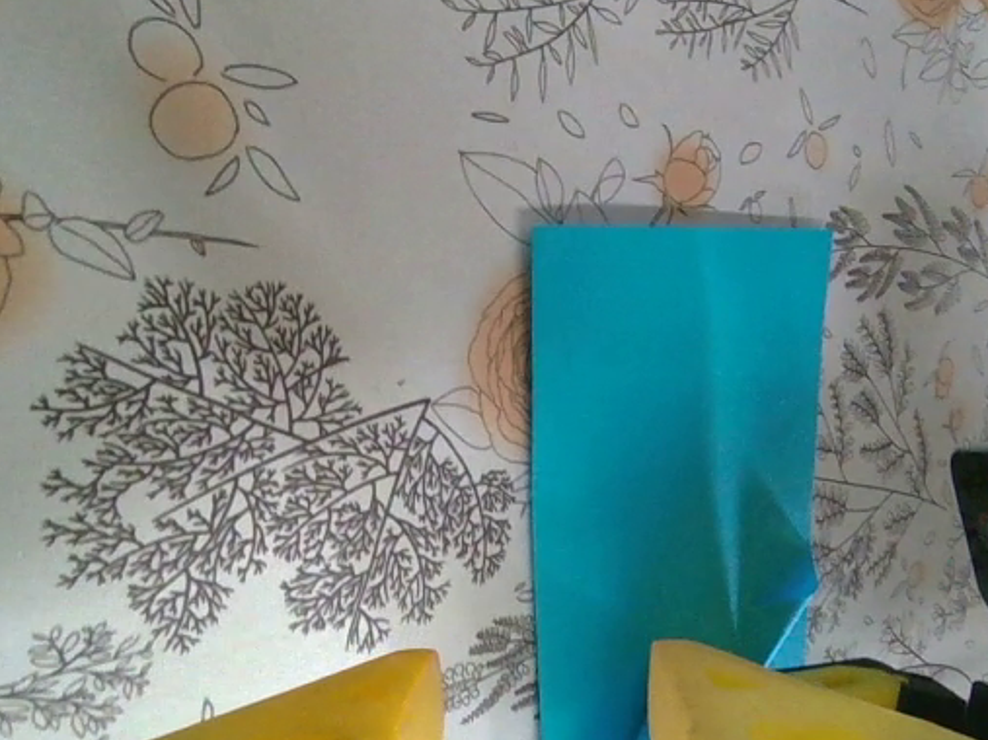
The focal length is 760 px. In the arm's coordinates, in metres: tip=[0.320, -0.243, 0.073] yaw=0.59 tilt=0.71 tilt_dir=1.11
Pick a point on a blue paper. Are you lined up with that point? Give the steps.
Blue paper: pixel (675, 335)
Going straight down, the gripper lands at: (361, 564)
Gap right in the image ≈ 0.077 m
Gap up in the image ≈ 0.040 m
Image right, in the arm's axes = (cos(yaw), sin(yaw)) = (cos(0.59), sin(0.59)) = (0.831, 0.556)
Image up, in the arm's axes = (-sin(yaw), cos(yaw)) = (-0.556, 0.831)
Move = gap right × image right + gap up × image up = 0.077 × (0.831, 0.556) + 0.040 × (-0.556, 0.831) = (0.042, 0.076) m
Goal = tip + move = (0.320, -0.243) + (0.042, 0.076) = (0.362, -0.167) m
Length of the move = √(0.042² + 0.076²) = 0.087 m
Lined up (within 0.02 m)? 0.087 ≥ 0.02, so no
